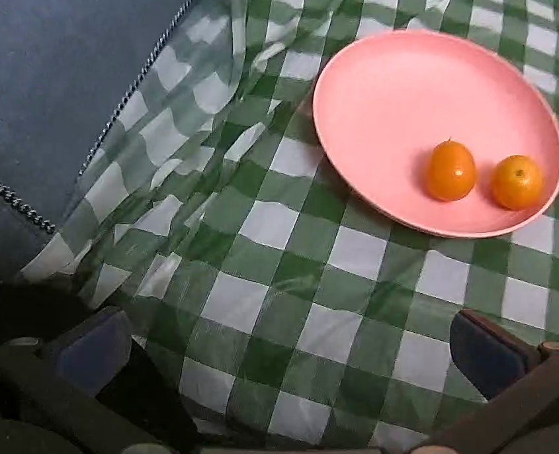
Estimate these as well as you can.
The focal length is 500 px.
The point at (190,284) is at a depth of 11.6 inches.
Checking the point at (214,151) against the point at (83,175), the farther from the camera turns out to be the point at (214,151).
In the real scene, the point at (399,408) and the point at (190,284) are separated by 5.7 inches, point to point.
When the point at (192,38) and the point at (399,408) are compared by camera distance, the farther is the point at (192,38).
The point at (231,92) and the point at (214,151) are 2.1 inches apart.
Comparing the point at (301,305) with the point at (231,92), the object at greater depth is the point at (231,92).
From the point at (301,305) to the point at (83,175) it is 6.1 inches.
